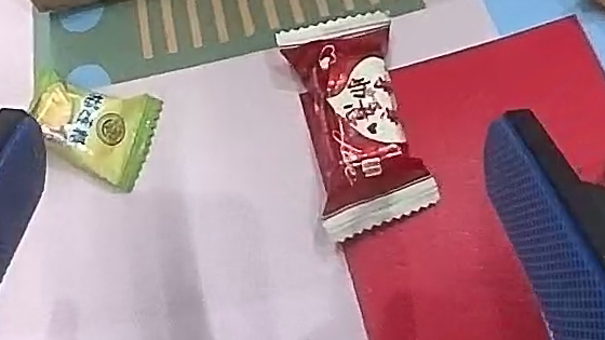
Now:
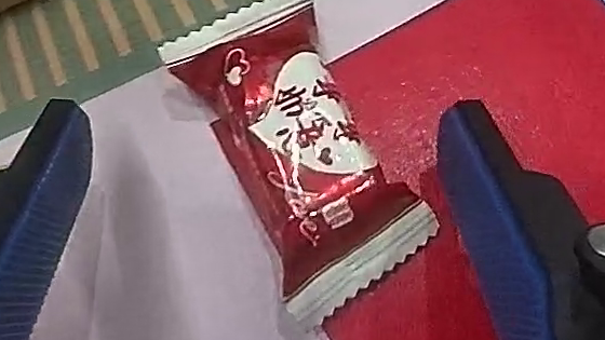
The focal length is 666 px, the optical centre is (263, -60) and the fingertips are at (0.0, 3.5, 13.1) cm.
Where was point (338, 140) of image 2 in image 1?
[383, 120]
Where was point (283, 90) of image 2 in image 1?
[355, 79]
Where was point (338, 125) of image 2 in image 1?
[386, 110]
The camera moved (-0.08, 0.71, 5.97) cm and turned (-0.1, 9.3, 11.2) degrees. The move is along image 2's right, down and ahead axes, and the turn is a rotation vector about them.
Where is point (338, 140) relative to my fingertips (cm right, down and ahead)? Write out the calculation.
Same point in image 1: (383, 120)
Lens distortion: small
With the camera's turn undone = (383, 120) rotated by (0.1, -9.3, -11.2) degrees = (306, 99)
Disparity in y = 99 - 140 = -41 px
Pixels from centre = 99 - (-60) = 159 px
Depth = (focal length × move down - pixels from centre × move ahead) / disparity = (666 × 0.71 - 159 × 5.97) / (-41) = (472.86 - 949.23) / (-41) = -476.37 / (-41) = 11.6 cm
Right of the camera = (x - centre x) × depth / focal length = (338 - 263) × 11.6 / 666 = 1.3 cm
Down from the camera = (y - centre y) × depth / focal length = (140 - (-60)) × 11.6 / 666 = 3.5 cm
Offset = (right, down, depth) - fingertips = (1.3, 3.5, 11.6) - (0.0, 3.5, 13.1) = (1.3, 0.0, -1.5) cm
Between the fingers? yes
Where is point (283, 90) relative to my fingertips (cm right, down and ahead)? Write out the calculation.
Same point in image 1: (355, 79)
Lens distortion: too large to triangulate
Depth ≈ 12.4 cm
Right of the camera = (x - centre x) × depth / focal length = (283 - 263) × 12.4 / 666 = 0.4 cm
Down from the camera = (y - centre y) × depth / focal length = (90 - (-60)) × 12.4 / 666 = 2.8 cm
Offset = (right, down, depth) - fingertips = (0.4, 2.8, 12.4) - (0.0, 3.5, 13.1) = (0.4, -0.7, -0.7) cm
Between the fingers? yes
